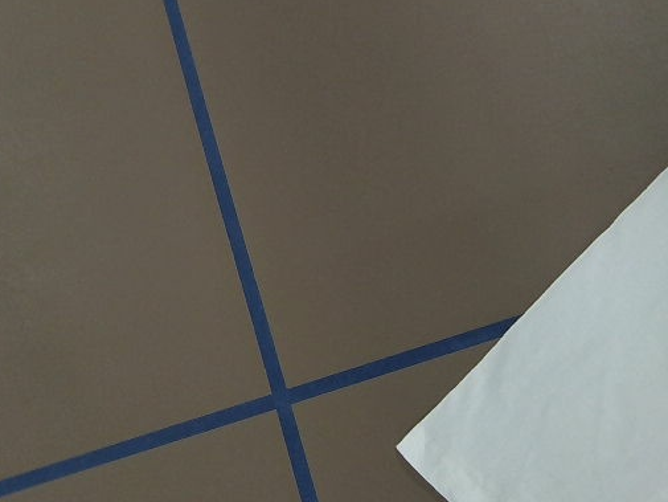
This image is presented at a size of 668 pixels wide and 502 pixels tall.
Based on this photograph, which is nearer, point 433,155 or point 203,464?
point 203,464

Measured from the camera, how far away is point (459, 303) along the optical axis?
0.396 meters

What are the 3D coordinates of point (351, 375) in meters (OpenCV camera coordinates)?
(0.011, 0.079, 0.390)

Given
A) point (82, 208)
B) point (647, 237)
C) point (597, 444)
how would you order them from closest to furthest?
point (597, 444) < point (647, 237) < point (82, 208)

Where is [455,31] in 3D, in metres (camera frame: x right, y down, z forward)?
(0.087, -0.156, 0.442)

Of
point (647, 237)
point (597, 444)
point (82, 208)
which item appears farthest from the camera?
point (82, 208)

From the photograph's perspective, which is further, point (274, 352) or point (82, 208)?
point (82, 208)

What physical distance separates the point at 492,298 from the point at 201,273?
0.631 ft

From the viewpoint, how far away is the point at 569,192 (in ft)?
1.339

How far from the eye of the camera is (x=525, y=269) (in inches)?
15.68

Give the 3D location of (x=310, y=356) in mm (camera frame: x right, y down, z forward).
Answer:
(-15, 68, 395)

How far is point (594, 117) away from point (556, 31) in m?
0.069

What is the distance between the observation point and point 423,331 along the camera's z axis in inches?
15.50

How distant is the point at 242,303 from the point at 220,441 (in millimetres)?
88

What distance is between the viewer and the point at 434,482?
370 mm

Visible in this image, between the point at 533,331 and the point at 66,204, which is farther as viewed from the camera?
the point at 66,204

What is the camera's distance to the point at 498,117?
1.392 ft

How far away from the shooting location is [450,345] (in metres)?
0.391

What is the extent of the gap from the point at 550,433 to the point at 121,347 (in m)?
0.279

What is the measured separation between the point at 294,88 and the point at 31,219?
0.203 meters

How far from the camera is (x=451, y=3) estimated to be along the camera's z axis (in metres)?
0.447

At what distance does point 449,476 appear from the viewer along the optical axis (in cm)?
37.1

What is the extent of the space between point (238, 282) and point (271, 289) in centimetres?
2.3
